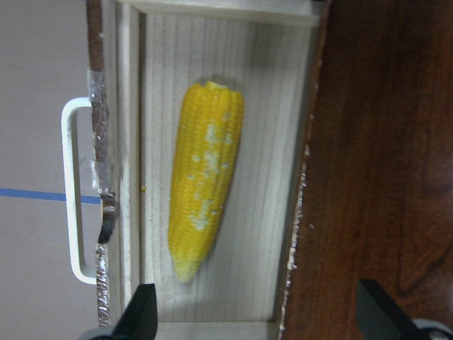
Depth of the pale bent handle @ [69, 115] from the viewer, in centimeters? About 25.4 cm.
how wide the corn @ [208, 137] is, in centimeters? About 4.7 cm.
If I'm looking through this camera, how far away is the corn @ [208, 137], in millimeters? About 250 mm.
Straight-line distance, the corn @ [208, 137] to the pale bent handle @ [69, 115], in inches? About 4.3 in.
